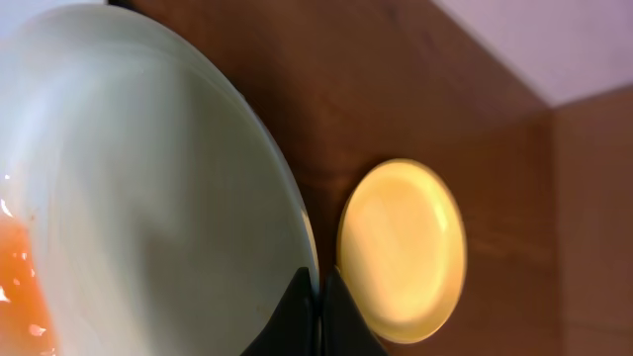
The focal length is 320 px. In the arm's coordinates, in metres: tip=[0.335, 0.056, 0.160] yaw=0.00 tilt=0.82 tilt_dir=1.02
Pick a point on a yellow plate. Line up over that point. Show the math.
Yellow plate: pixel (401, 231)
Where the gripper would land: (202, 271)
Gap right in the image ~ 0.196 m
Gap up in the image ~ 0.037 m
Image right, in the arm's axes = (cos(yaw), sin(yaw)) = (cos(0.00), sin(0.00)) = (1.000, 0.000)
Image up, in the arm's axes = (-sin(yaw), cos(yaw)) = (0.000, 1.000)
Move = gap right * image right + gap up * image up = 0.196 * (1.000, 0.000) + 0.037 * (0.000, 1.000) = (0.196, 0.037) m
Target = tip + move = (0.335, 0.056) + (0.196, 0.037) = (0.531, 0.093) m
Distance to move = sqrt(0.196**2 + 0.037**2) = 0.199 m
Lined up before the move (within 0.02 m)? 0.199 >= 0.02, so no
